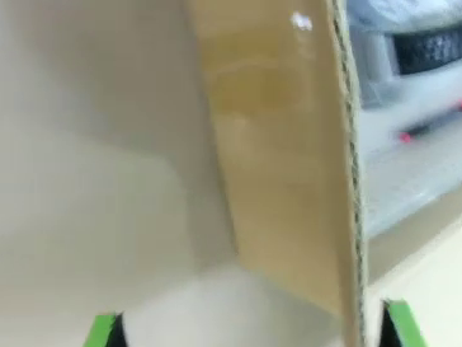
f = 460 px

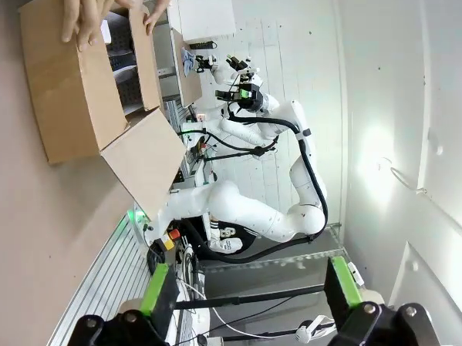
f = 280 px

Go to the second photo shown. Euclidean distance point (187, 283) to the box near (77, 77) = 43.3 inches
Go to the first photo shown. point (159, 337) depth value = 11.6 inches
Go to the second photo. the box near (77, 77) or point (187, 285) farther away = point (187, 285)
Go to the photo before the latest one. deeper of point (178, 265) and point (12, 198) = point (178, 265)
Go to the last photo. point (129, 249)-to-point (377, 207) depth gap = 74.5 inches
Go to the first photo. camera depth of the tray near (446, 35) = 10.0 inches
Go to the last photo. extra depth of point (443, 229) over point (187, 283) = 17.9 inches
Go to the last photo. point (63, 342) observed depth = 17.6 inches
